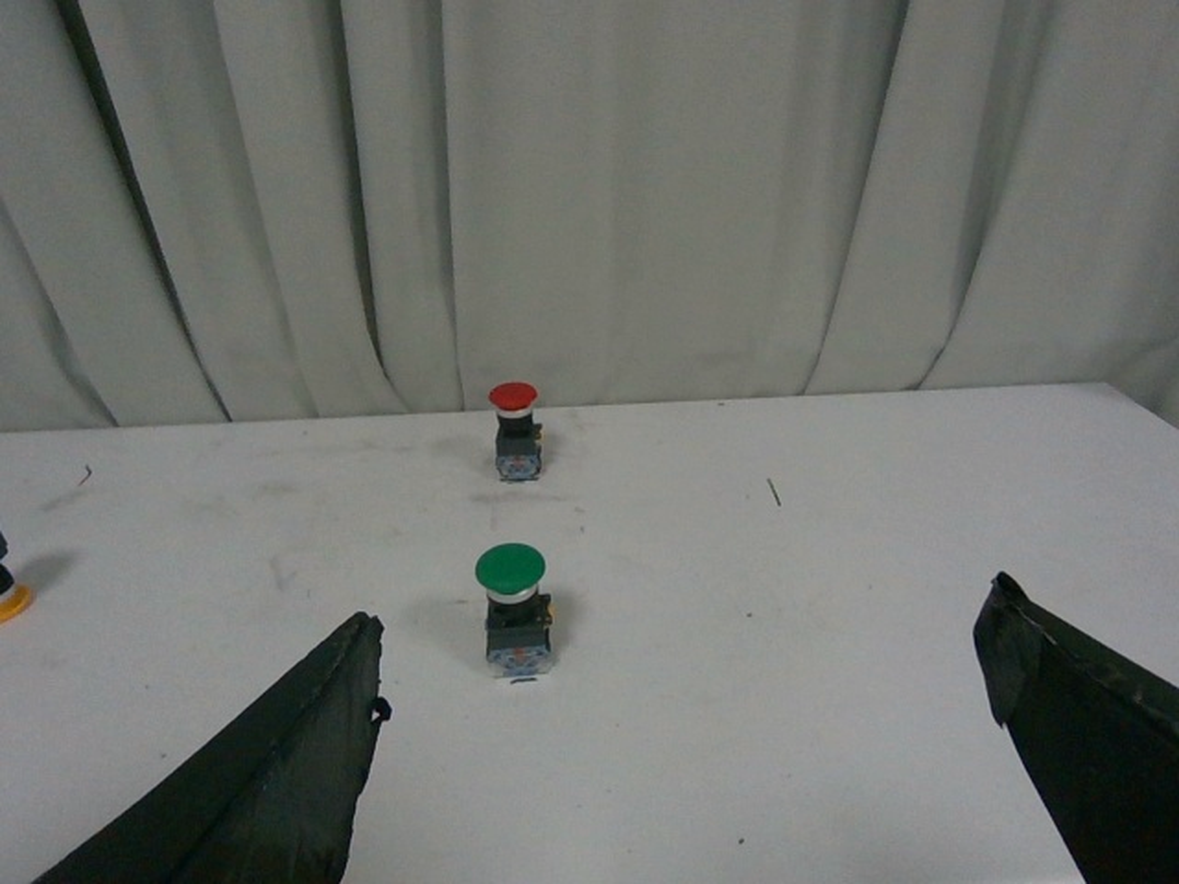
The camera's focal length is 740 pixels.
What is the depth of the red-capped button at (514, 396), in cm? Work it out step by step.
Physical span ≈ 3.8 cm
Edges: (489, 396), (536, 396)
Span in pixels = 536 - 489 = 47 px
Distance from the camera = focal length · physical span / span in pixels = 740 · 3.8 / 47 = 59.8 cm
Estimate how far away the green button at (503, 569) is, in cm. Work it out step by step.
Physical span ≈ 3.7 cm
Edges: (476, 569), (544, 569)
Span in pixels = 544 - 476 = 68 px
Distance from the camera = focal length · physical span / span in pixels = 740 · 3.7 / 68 = 40.3 cm
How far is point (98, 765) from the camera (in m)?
0.388
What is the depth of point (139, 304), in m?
0.630
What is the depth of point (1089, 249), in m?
0.632
